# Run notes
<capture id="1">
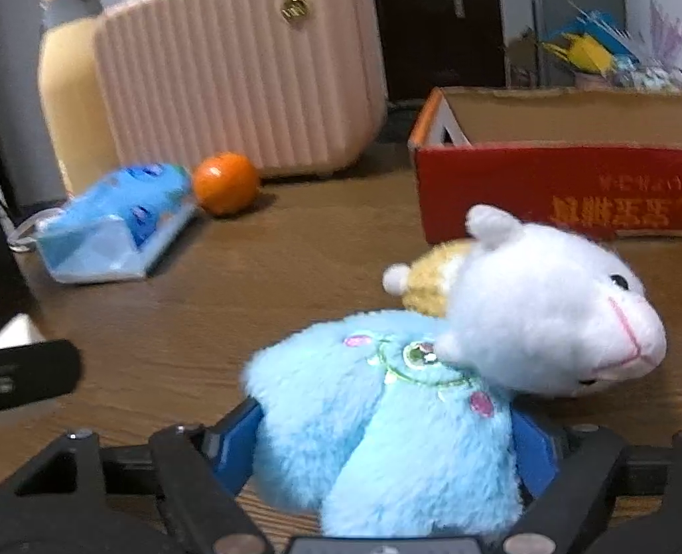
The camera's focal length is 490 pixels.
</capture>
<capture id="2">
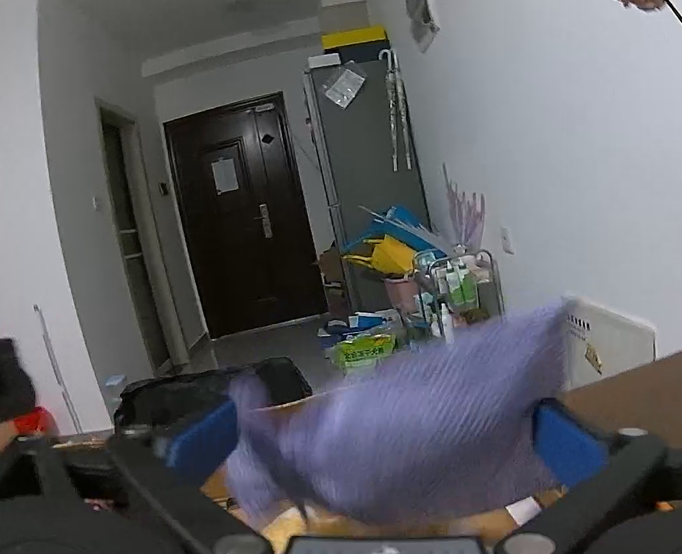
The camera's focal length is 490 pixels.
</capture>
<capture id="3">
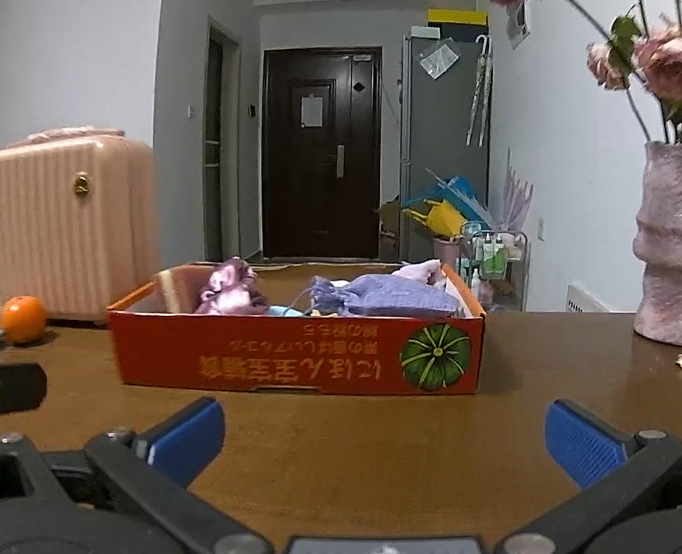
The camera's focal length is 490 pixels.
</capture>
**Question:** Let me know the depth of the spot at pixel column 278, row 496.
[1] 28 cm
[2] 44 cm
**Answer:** 1

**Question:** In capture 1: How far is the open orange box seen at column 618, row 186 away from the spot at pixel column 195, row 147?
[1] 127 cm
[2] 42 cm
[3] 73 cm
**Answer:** 2

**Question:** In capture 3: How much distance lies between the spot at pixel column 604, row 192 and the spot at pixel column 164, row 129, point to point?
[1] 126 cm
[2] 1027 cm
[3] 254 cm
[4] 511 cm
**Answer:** 3

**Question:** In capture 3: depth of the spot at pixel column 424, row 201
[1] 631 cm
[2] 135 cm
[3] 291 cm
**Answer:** 3

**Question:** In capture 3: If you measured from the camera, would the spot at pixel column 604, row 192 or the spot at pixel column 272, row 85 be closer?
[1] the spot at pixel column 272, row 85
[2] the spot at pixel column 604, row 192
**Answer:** 2

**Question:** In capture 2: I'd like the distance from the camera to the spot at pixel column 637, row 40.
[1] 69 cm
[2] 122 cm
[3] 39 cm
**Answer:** 1

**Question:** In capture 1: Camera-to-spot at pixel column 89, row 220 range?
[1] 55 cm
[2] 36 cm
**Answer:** 2

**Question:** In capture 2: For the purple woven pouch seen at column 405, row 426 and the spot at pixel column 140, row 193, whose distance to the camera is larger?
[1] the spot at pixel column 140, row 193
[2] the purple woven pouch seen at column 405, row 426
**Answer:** 1

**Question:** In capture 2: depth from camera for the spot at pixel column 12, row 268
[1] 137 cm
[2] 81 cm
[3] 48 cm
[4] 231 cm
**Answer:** 4

